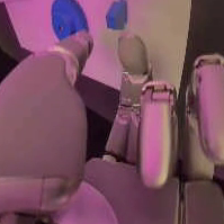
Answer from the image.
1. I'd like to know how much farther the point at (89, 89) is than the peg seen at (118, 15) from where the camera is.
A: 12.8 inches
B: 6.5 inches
B
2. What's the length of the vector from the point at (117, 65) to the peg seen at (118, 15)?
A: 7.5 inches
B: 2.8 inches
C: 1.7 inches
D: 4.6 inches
B
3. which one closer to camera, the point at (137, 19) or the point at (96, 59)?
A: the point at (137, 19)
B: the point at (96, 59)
A
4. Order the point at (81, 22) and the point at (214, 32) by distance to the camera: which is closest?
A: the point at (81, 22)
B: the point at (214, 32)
B
